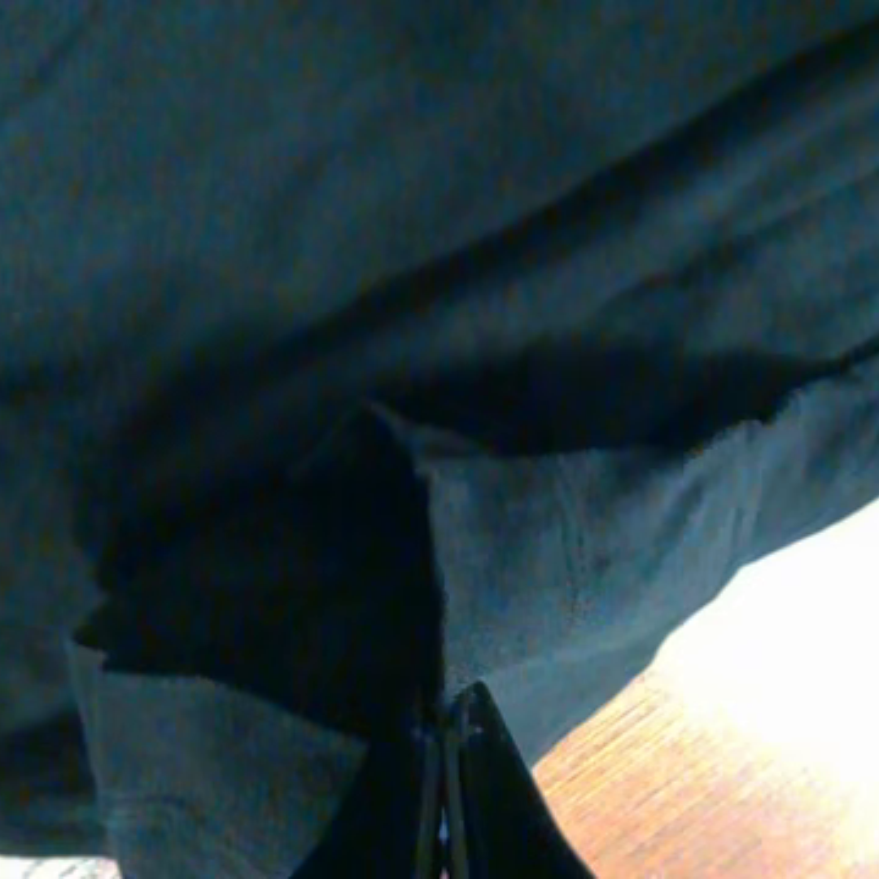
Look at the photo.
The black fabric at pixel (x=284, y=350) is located 9.3 cm from the end effector's fingertips.
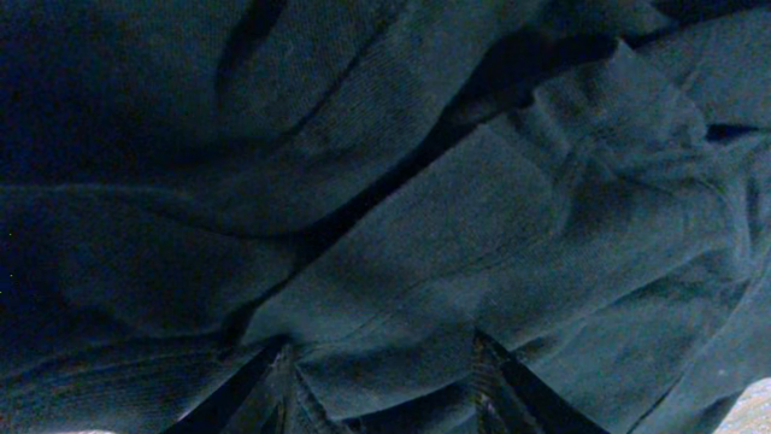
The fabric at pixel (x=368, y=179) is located 4.4 cm from the end effector's fingertips.
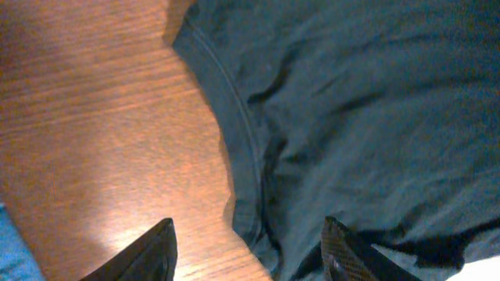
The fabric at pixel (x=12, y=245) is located 19.3 cm from the end effector's fingertips.
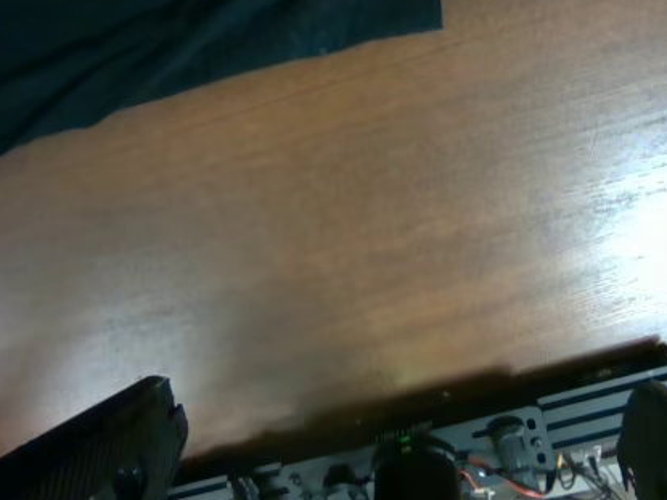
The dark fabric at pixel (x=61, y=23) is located 30.2 cm from the end effector's fingertips.
